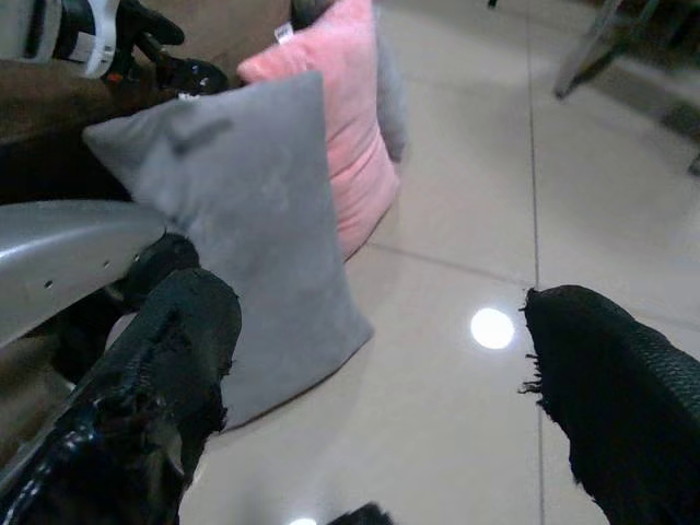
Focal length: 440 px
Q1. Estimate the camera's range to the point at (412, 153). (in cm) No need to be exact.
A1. roughly 95 cm

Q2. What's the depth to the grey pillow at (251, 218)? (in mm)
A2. roughly 479 mm

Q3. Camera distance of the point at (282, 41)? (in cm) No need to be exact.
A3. roughly 57 cm

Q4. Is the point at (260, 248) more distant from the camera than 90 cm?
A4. no

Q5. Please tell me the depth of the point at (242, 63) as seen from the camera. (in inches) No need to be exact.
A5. roughly 21 in

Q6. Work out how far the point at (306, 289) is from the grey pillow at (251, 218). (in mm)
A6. roughly 133 mm

